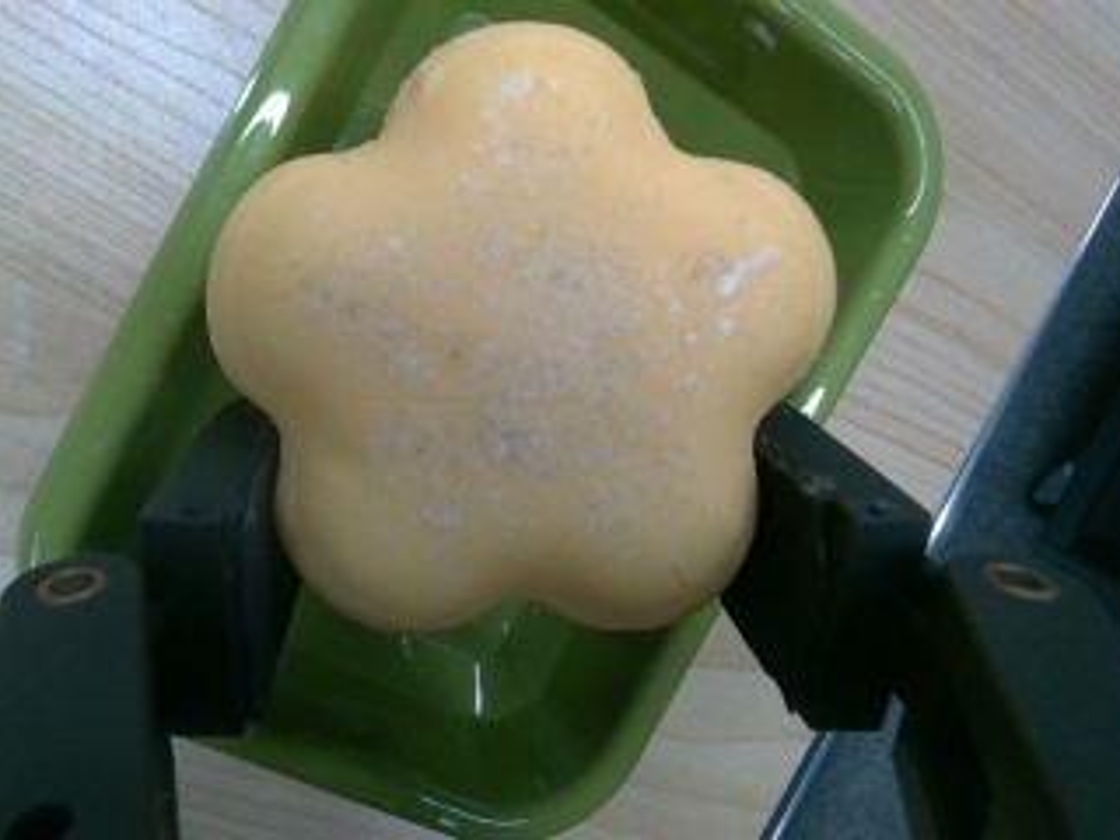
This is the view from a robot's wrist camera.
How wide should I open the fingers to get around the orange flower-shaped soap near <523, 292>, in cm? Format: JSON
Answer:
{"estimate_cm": 6.0}
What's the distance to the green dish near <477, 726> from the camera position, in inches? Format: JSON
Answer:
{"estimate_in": 5.2}
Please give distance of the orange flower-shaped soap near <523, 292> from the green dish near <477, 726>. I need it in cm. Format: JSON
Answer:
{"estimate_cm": 9.0}
